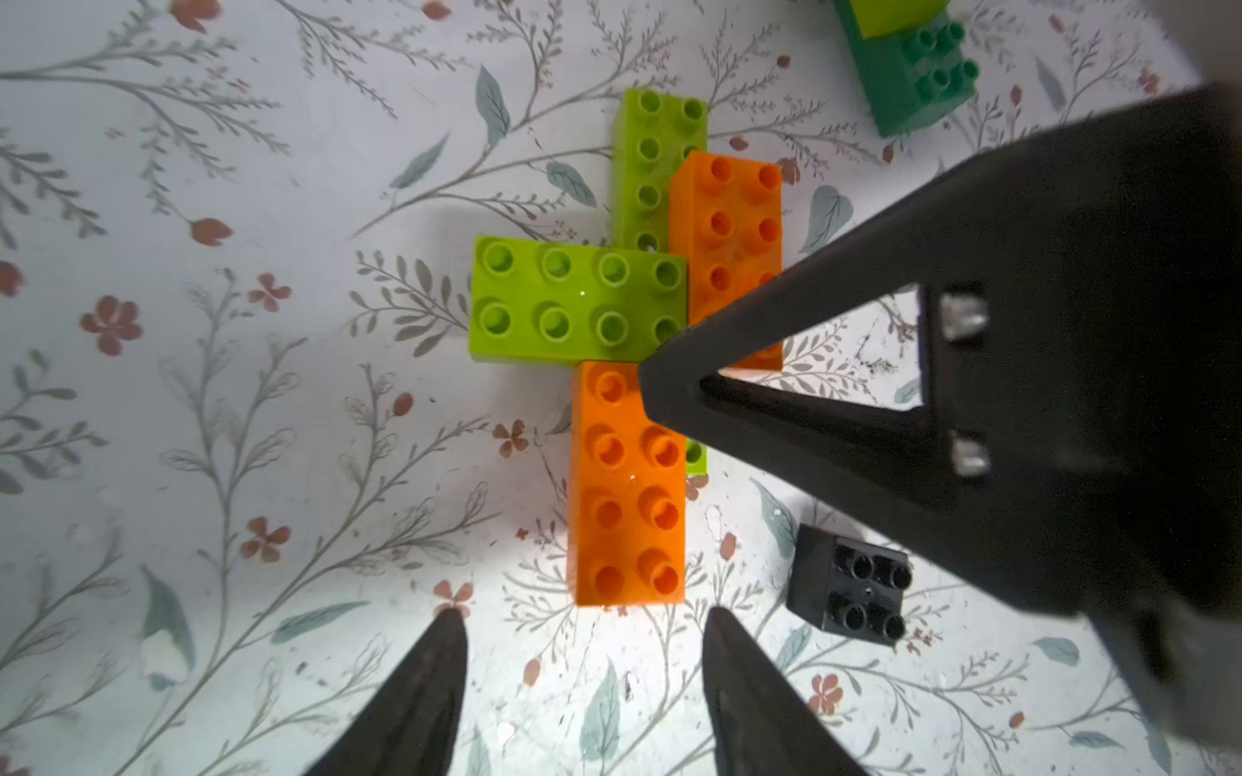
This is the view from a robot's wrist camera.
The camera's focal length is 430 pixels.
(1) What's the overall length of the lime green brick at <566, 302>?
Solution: 6.3 cm
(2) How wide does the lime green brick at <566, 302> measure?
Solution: 3.2 cm
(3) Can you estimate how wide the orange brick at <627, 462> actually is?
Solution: 3.3 cm
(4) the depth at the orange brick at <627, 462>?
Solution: 12.2 cm
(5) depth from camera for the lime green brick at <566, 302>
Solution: 12.5 cm
